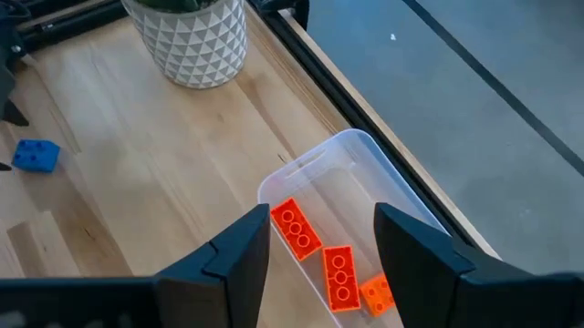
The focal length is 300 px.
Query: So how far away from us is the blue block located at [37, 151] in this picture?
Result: 339 millimetres
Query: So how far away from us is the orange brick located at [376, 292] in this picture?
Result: 320 millimetres
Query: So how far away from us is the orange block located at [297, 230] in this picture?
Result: 339 millimetres
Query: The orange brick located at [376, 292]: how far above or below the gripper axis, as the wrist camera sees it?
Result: 187 millimetres down
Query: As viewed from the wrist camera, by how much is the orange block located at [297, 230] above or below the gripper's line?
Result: 135 millimetres down
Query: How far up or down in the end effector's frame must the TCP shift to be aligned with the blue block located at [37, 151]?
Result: 50 millimetres down
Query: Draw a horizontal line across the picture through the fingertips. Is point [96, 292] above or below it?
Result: below
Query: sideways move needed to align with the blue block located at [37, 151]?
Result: 311 millimetres left
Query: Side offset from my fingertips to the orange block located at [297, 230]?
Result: 11 millimetres left
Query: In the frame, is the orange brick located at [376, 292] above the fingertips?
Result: no
